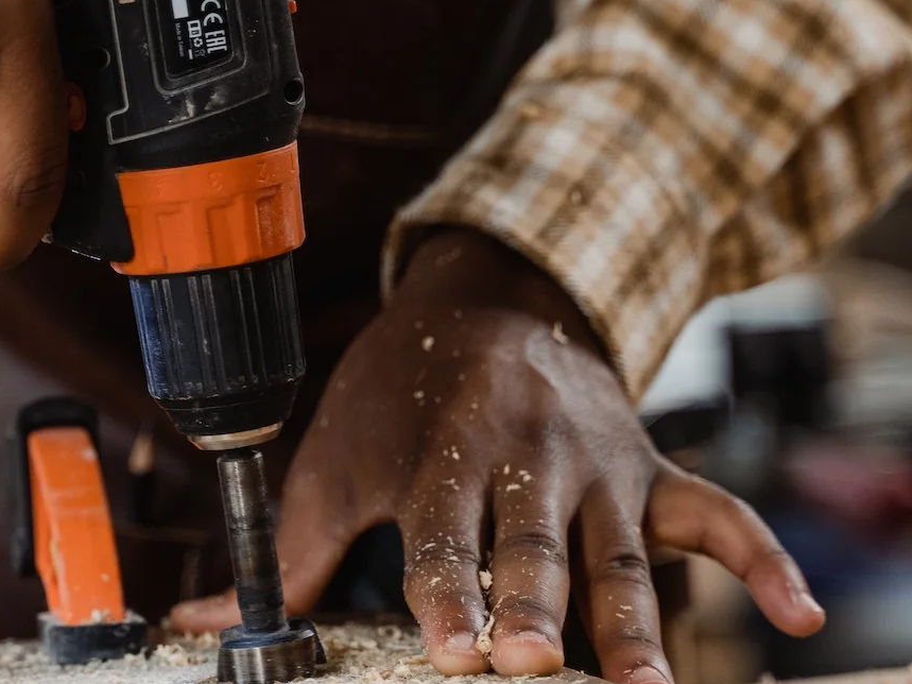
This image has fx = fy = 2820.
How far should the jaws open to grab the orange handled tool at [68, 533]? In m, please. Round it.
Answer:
0.03 meters
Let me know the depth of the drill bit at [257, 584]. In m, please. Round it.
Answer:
0.68 meters
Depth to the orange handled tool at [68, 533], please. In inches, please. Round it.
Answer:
29 inches
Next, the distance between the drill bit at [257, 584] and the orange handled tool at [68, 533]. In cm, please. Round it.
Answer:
8 centimeters
